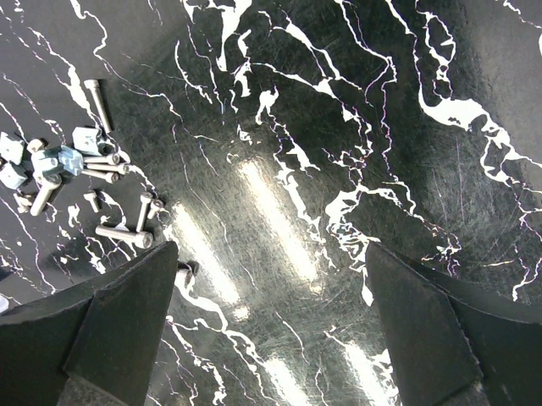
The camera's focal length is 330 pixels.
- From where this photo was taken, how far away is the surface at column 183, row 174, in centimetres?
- 23.0 cm
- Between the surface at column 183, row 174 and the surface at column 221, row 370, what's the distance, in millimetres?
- 181 mm
